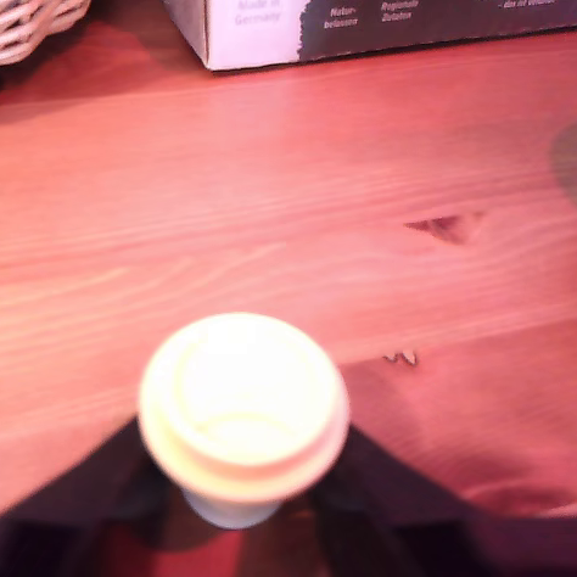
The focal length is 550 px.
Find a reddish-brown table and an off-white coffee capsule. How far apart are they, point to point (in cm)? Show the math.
Reddish-brown table: at (185, 200), depth ≈ 19.1 cm
Off-white coffee capsule: at (244, 408), depth ≈ 9.1 cm
Gap across the image ≈ 5.2 cm
Depth gap = 19.1 - 9.1 = 10.0 cm
Total distance = √(gap across the image² + depth gap²) = √(5.2² + 10.0²) = 11.3 cm
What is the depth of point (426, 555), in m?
0.067
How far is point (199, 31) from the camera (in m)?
0.230
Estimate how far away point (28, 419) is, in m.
0.139
